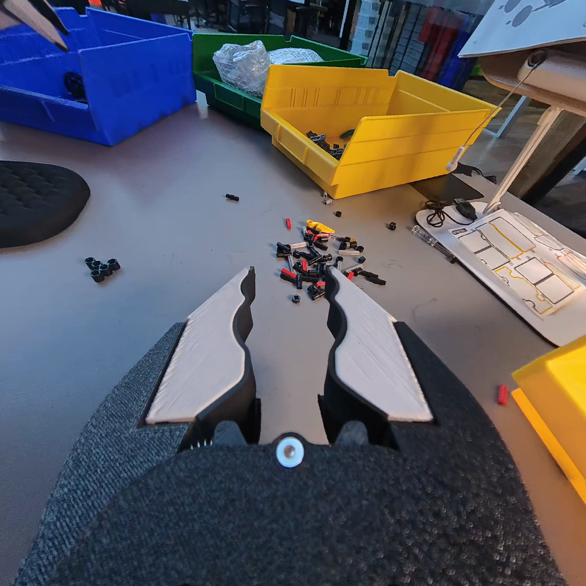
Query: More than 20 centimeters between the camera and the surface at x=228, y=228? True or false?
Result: True.
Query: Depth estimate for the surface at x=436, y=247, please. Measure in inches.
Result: About 11.9 inches.
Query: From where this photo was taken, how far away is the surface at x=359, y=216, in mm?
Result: About 324 millimeters.
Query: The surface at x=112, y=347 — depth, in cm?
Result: About 17.6 centimeters.
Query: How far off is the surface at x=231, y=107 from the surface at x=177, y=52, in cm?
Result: About 10.8 centimeters.
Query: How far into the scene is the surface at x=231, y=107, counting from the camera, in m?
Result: About 0.456 meters.
